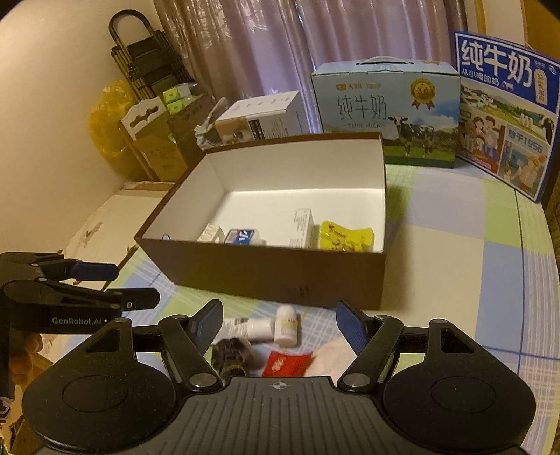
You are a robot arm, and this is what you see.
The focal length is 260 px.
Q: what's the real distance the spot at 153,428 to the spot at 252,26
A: Around 173.4 centimeters.
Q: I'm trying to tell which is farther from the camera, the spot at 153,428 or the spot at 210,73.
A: The spot at 210,73.
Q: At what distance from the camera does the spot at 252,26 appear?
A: Around 115.4 centimeters.
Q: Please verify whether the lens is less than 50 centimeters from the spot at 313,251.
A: Yes.
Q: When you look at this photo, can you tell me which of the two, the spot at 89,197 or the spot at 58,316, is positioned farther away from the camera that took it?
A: The spot at 89,197.
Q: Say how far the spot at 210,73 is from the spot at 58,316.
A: Around 193.2 centimeters.
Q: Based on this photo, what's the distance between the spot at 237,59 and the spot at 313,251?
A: Around 166.5 centimeters.
